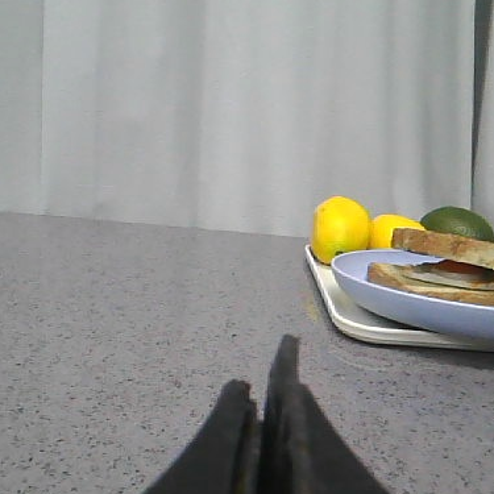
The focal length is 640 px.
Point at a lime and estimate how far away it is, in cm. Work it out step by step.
Position in the image: (448, 219)
Edges: (424, 215), (491, 227)
Span in the image = √((491 - 424)² + (227 - 215)²) = 68 px
Actual span ≈ 7.0 cm
Distance from the camera = focal length × actual span / span in the image = 640 × 7.0 / 68 = 65.9 cm
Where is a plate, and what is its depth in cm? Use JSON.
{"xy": [407, 310], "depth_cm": 45.1}
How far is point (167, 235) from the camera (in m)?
0.751
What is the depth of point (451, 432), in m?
0.358
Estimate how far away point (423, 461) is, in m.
0.327
